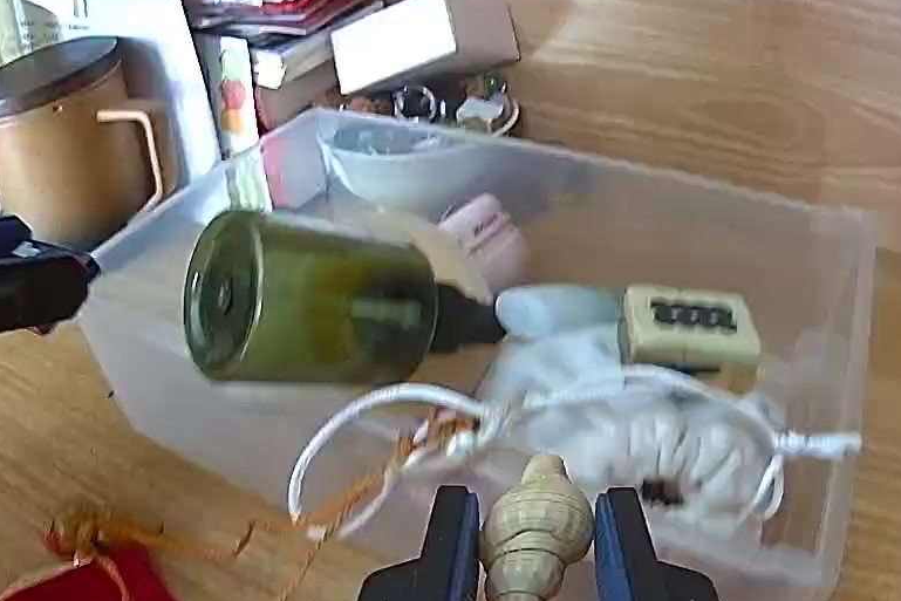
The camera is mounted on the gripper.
Query: A person stands in front of the camera, facing it. Which of their hands, left or right, is nearer to the white drawstring pouch?
Result: left
Query: If a tool sweeps the green jar rightward in the camera image, does the green jar get closer to the beige spiral shell?
Result: yes
Query: Which way does the green jar slide in the picture if it's pulled away from the white drawstring pouch, left or right?
Result: left
Query: Which of the green jar or the white drawstring pouch sits with a smaller gap to the image's lower border?
Result: the white drawstring pouch
